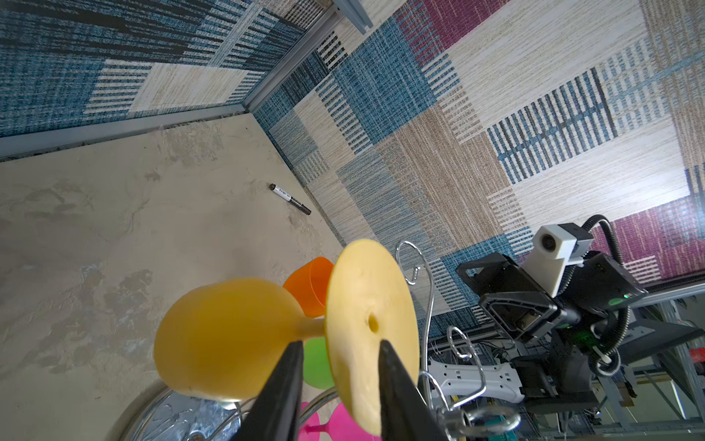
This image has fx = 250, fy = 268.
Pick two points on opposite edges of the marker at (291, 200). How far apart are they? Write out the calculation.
Actual size ≈ 14.1 cm
Edges: (270, 185), (310, 213)
Apparent size = √((310 − 270)² + (213 − 185)²) = 49 px
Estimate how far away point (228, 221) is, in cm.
49.6
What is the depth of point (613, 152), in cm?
56.6
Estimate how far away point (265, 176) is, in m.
0.645
